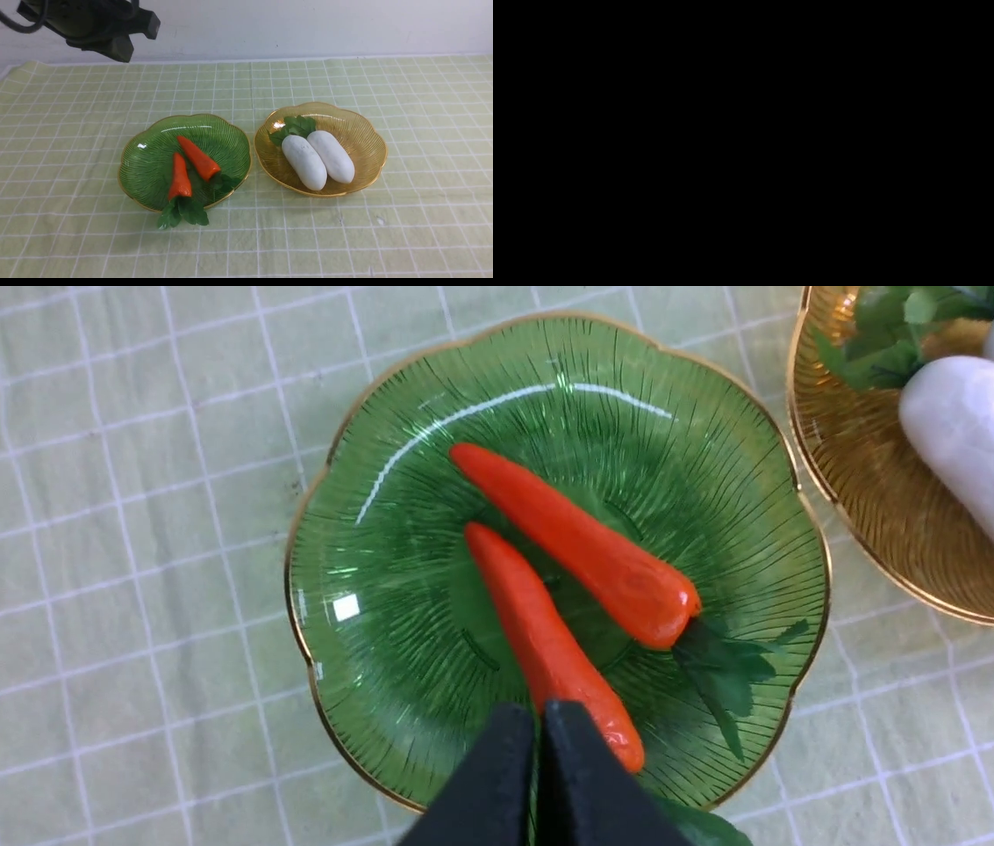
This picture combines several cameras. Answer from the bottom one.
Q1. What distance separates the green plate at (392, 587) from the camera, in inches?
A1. 15.7 in.

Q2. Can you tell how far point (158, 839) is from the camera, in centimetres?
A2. 39.8 cm.

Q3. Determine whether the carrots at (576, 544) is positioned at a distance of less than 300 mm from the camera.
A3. No.

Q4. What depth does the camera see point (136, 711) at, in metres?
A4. 0.407 m.

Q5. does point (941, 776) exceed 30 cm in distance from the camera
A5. Yes.

